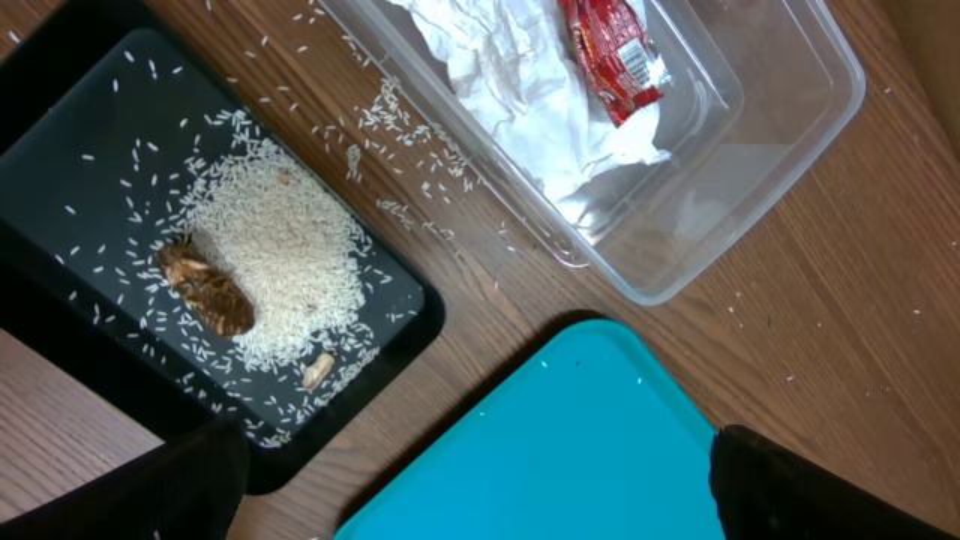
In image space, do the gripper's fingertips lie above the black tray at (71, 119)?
No
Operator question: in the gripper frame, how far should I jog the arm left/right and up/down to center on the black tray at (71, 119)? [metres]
Left by 0.240 metres, up by 0.029 metres
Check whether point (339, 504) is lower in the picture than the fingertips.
Yes
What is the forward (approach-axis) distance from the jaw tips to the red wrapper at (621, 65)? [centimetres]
27.2 centimetres
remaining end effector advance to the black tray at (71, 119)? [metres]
0.220 metres
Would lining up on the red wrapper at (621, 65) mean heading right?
Yes
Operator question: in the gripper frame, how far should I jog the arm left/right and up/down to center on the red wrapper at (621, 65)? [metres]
Right by 0.090 metres, up by 0.054 metres
